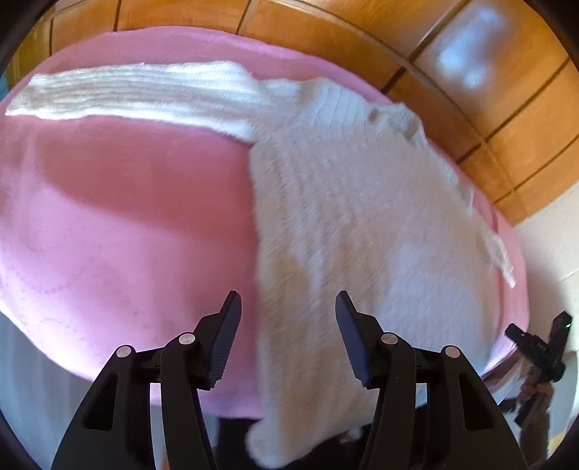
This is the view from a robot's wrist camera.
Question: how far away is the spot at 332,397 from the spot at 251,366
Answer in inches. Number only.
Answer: 2.8

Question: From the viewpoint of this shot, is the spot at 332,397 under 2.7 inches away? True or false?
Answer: false

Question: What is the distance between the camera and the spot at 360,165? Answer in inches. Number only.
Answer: 10.1

